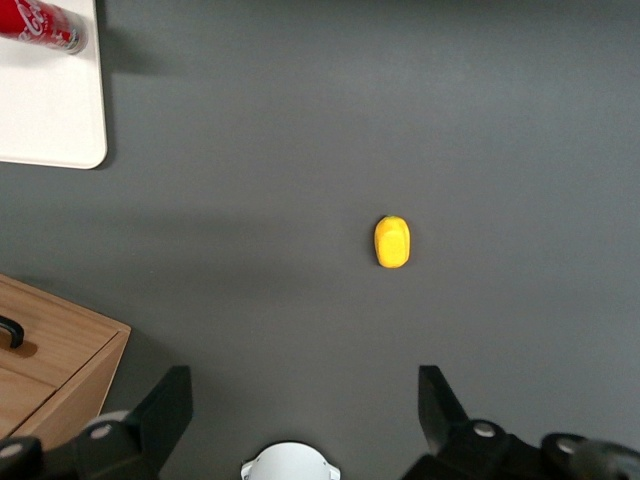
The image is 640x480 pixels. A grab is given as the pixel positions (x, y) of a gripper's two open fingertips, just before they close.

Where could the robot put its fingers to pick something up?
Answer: [[367, 241], [412, 238]]

